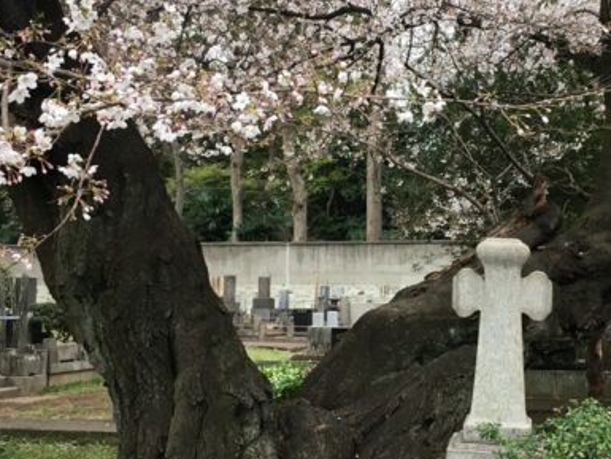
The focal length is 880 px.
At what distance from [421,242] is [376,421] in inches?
762

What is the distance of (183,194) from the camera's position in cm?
3305

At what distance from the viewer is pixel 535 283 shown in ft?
15.9

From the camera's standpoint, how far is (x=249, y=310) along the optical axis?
27.8 m

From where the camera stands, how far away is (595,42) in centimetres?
853

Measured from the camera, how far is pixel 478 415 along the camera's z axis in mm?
4744

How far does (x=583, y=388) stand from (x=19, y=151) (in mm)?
8257

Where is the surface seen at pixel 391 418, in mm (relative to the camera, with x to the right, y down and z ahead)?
(650, 1411, 6660)

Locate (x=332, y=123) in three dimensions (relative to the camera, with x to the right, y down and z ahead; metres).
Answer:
(0.26, -1.03, 8.44)

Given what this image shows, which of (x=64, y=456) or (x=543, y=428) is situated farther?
(x=64, y=456)

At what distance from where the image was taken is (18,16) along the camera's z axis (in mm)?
6126

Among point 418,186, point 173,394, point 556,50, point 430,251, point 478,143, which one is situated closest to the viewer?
point 173,394

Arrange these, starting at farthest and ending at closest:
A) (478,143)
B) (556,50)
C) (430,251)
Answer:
(430,251), (478,143), (556,50)

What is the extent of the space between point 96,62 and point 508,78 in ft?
24.5

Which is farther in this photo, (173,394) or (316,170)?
(316,170)

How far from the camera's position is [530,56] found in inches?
434

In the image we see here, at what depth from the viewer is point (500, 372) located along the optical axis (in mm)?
4733

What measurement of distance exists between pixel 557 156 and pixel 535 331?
5.03 metres

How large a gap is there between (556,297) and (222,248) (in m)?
23.6

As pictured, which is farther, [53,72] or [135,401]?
[135,401]

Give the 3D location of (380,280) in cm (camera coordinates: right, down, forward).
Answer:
(235, 158, 2752)

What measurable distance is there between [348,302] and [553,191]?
46.7 ft

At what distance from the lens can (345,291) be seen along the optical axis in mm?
27840
